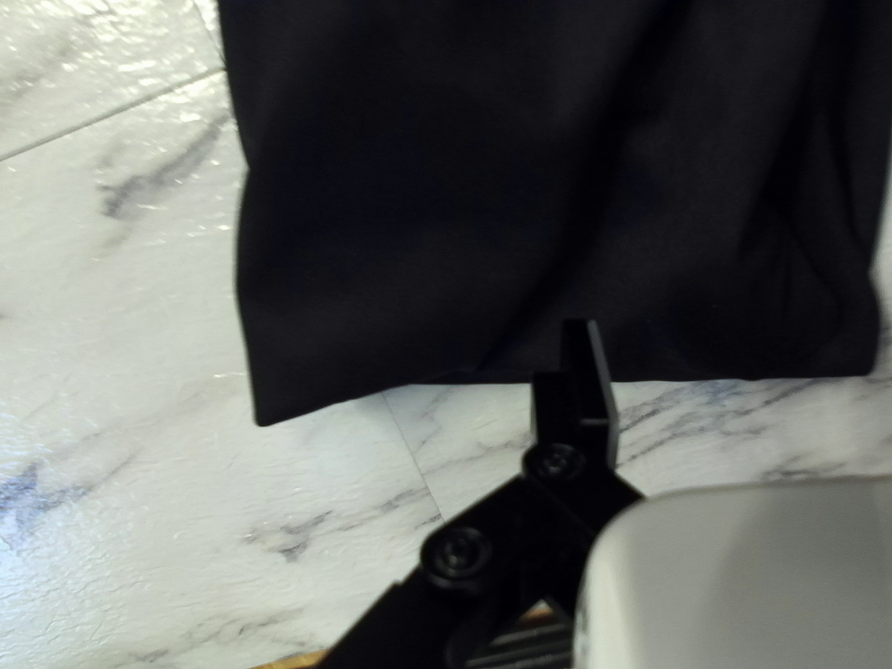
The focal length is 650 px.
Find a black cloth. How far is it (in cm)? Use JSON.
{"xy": [538, 161], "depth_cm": 20.1}
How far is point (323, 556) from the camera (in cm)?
31.6
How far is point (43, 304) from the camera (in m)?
0.27
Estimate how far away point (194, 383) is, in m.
0.28
